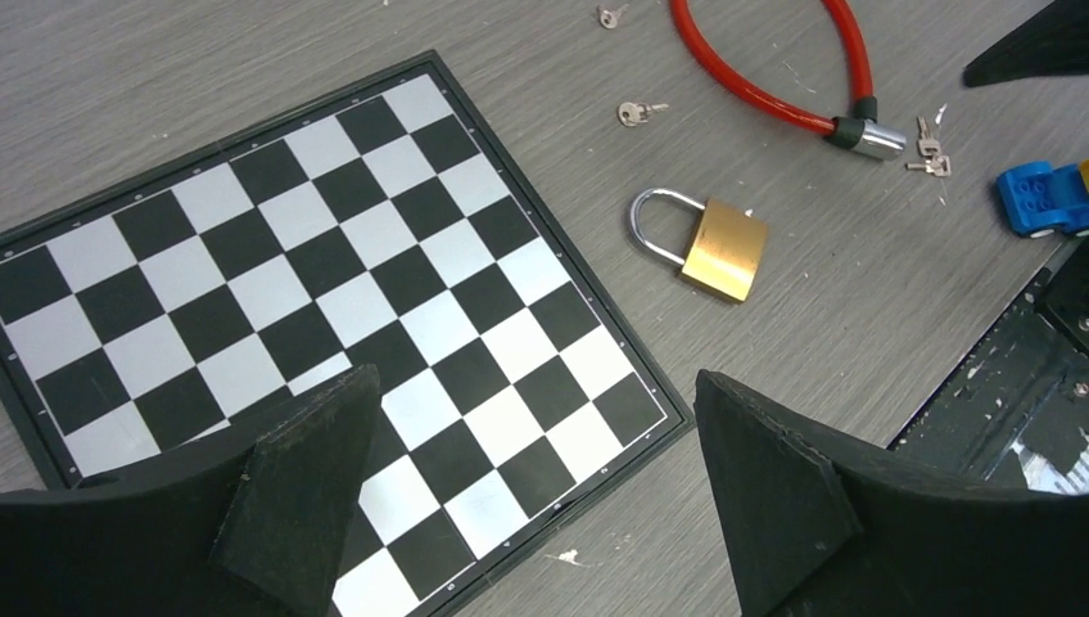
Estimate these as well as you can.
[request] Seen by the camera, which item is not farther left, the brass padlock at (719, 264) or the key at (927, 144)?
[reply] the key
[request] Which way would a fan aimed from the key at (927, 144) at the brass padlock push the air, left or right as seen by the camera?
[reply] left
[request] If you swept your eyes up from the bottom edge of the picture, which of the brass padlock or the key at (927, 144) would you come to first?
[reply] the brass padlock
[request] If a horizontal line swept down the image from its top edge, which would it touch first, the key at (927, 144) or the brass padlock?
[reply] the key
